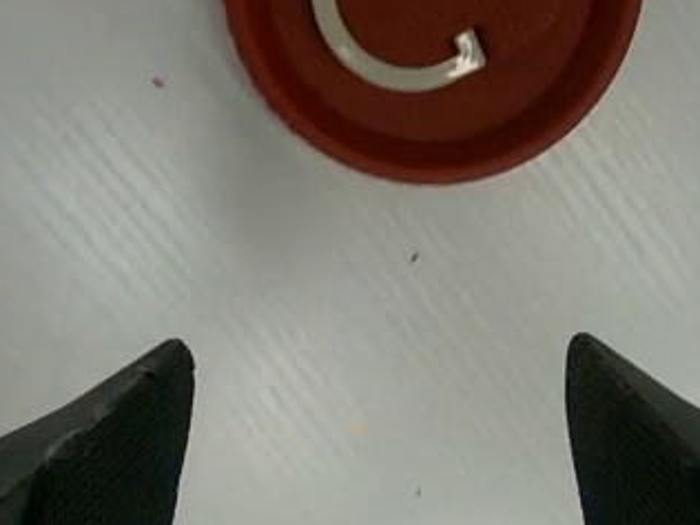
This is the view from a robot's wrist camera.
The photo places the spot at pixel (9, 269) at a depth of 26 cm.
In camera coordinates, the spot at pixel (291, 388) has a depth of 28 cm.
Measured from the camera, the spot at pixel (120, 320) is 27 cm away.
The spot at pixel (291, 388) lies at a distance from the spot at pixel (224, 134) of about 8 cm.
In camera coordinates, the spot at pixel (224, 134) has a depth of 25 cm.
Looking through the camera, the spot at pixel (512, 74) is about 24 cm away.
